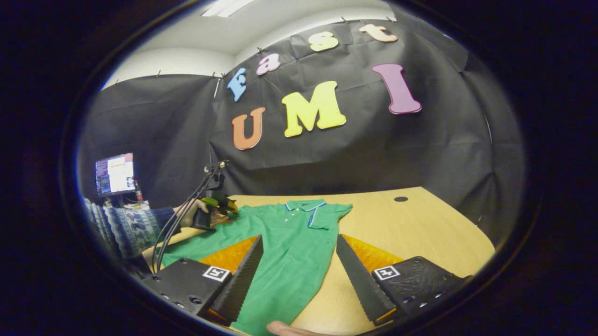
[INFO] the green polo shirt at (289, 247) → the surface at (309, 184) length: 496 mm.
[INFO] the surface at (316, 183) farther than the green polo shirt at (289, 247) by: 459 mm.
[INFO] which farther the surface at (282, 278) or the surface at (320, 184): The surface at (320, 184).
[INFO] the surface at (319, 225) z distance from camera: 383 mm.
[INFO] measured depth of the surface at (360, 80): 554 mm.
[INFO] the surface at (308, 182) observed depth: 773 mm.
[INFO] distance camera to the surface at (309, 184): 772 mm.
